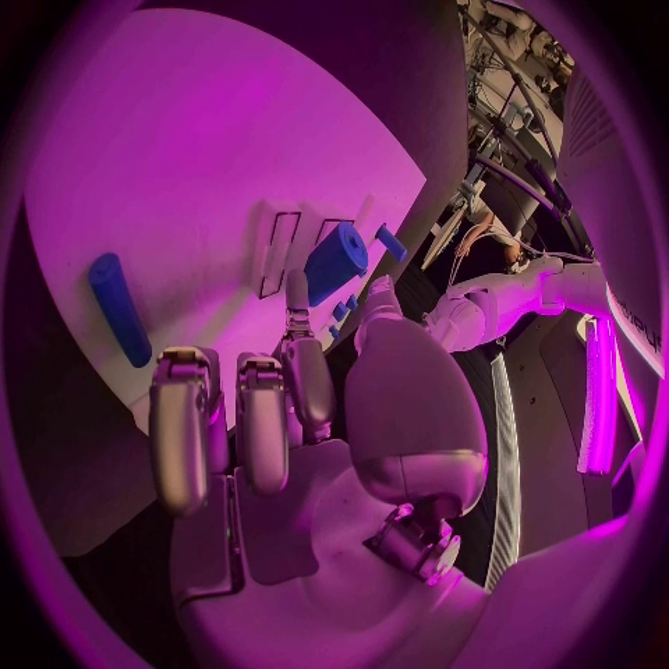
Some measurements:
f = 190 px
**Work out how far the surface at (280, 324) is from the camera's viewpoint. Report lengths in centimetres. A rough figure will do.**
20 centimetres.

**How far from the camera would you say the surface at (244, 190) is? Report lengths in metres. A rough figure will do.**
0.08 metres.

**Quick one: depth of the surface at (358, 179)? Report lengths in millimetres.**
136 millimetres.

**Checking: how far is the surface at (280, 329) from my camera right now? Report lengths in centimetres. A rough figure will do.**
21 centimetres.

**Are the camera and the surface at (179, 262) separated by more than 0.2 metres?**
Nope.

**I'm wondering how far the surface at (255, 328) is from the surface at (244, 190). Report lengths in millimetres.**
108 millimetres.

